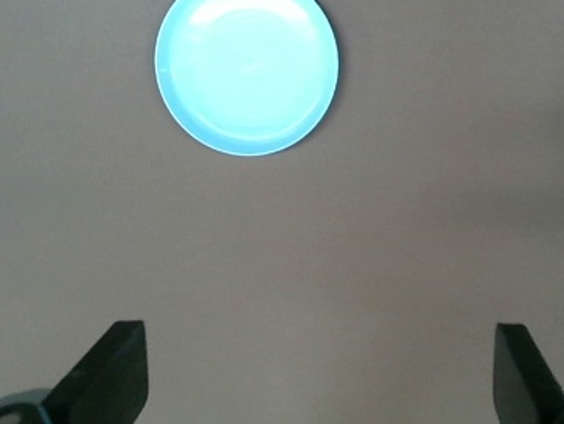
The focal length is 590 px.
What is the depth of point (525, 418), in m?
0.12
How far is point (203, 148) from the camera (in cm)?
62.0
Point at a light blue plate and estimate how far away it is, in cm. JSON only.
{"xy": [246, 46], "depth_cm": 59.4}
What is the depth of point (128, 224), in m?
0.64
